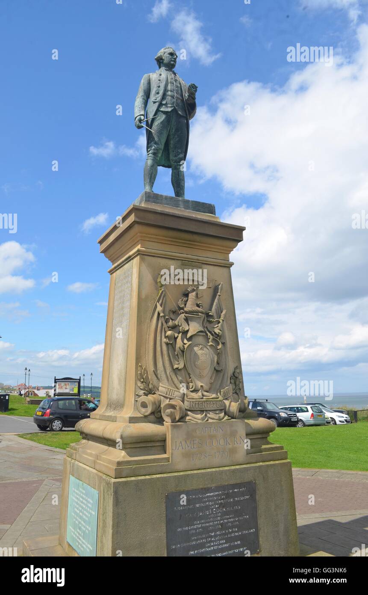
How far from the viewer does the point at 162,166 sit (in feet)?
18.4

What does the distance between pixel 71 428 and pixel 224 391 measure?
1623 centimetres

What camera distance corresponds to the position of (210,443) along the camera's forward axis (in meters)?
4.32

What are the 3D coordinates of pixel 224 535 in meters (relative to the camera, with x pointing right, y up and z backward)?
(0.38, -2.24, -4.12)

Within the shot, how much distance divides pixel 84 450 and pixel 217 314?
2.02m

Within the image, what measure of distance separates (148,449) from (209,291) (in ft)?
6.11

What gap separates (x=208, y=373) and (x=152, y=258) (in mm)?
1360

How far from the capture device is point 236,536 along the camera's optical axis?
13.7 feet

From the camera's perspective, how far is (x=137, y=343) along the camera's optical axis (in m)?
4.38

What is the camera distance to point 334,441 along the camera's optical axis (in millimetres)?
15266

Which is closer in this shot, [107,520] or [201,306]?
[107,520]

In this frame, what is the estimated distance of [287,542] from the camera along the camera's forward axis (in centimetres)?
449

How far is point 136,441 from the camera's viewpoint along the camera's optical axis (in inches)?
155

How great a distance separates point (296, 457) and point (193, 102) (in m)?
10.3

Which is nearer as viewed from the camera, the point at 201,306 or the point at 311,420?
the point at 201,306

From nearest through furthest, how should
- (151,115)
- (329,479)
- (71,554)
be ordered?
(71,554)
(151,115)
(329,479)

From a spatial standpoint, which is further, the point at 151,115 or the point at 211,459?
the point at 151,115

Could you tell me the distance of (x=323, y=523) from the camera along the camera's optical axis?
20.9 feet

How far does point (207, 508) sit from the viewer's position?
13.4 ft

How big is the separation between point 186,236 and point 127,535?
9.83 ft

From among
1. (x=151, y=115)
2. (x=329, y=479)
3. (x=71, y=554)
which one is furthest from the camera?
(x=329, y=479)

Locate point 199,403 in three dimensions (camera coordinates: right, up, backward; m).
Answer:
(0.16, -1.07, -4.42)
